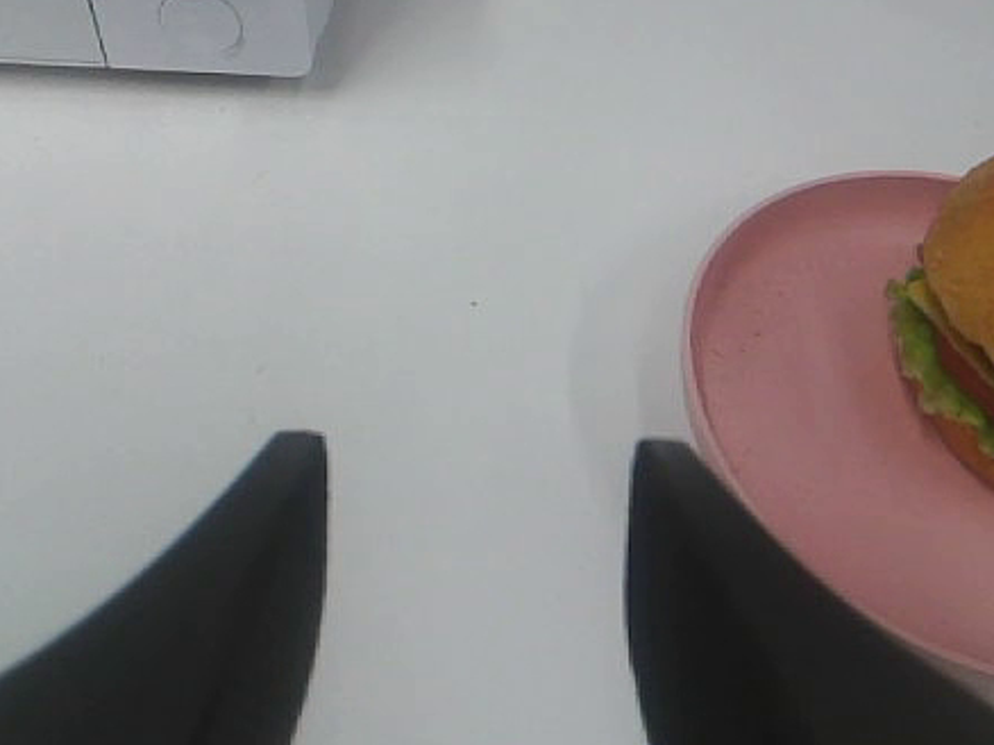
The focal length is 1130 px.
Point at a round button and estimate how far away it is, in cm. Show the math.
Location: (203, 21)
Edge pixels: (159, 9), (240, 30)
Span in the image = √((240 − 159)² + (30 − 9)²) = 84 px
Actual span ≈ 3.4 cm
Distance from the camera = focal length × actual span / span in the image = 1130 × 3.4 / 84 = 45.7 cm
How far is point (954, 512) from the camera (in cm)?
37.8
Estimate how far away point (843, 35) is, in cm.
54.6
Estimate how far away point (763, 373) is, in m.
0.407
